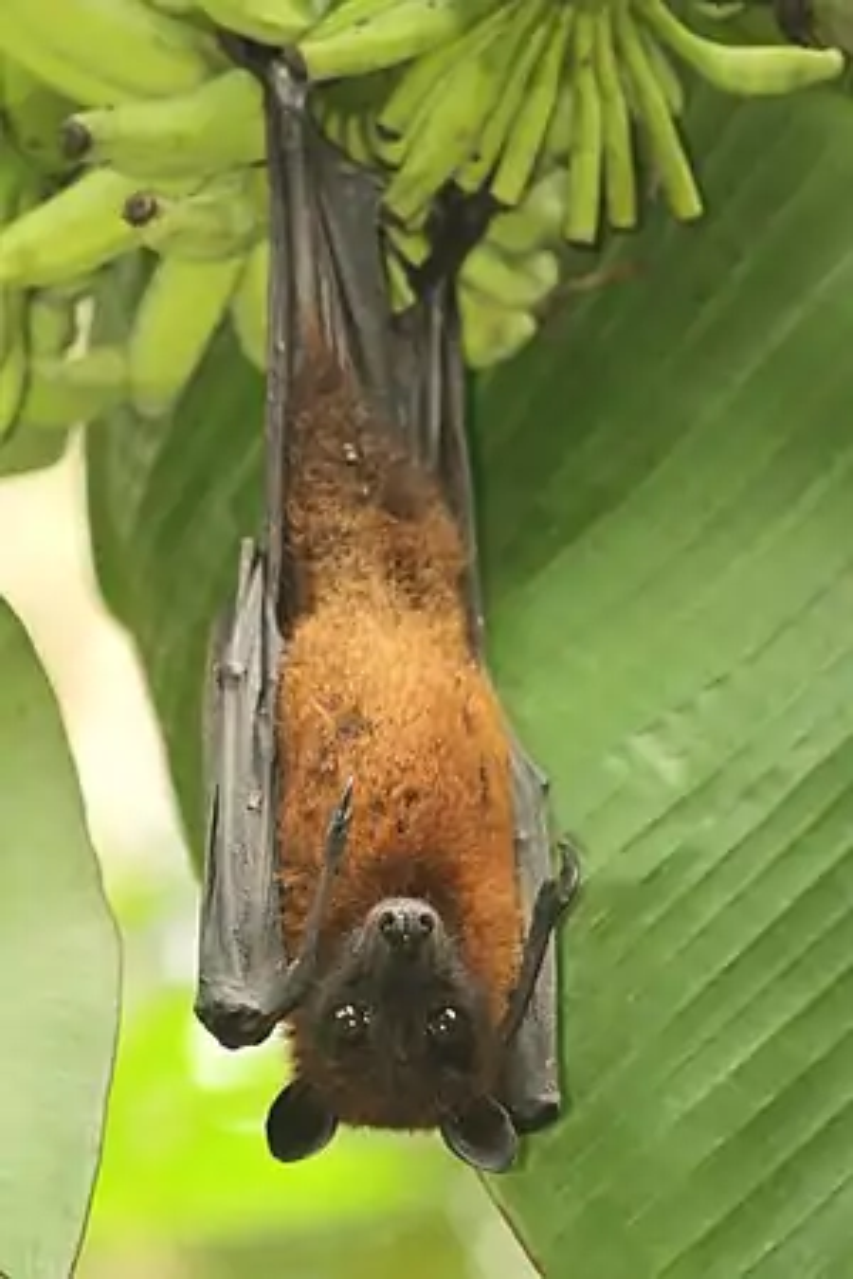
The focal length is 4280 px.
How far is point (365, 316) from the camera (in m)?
1.399
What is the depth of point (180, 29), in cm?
128.4
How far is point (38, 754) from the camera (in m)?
1.275
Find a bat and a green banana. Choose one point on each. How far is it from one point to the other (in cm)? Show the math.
Bat: pixel (368, 711), depth ~ 129.9 cm
Green banana: pixel (584, 137), depth ~ 130.4 cm
Offset across the image ~ 18.7 cm
Depth offset = 130.4 - 129.9 = 0.5 cm
Straight-line distance = sqrt(offset across the image**2 + depth offset**2) = sqrt(18.7**2 + 0.5**2) = 18.7 cm
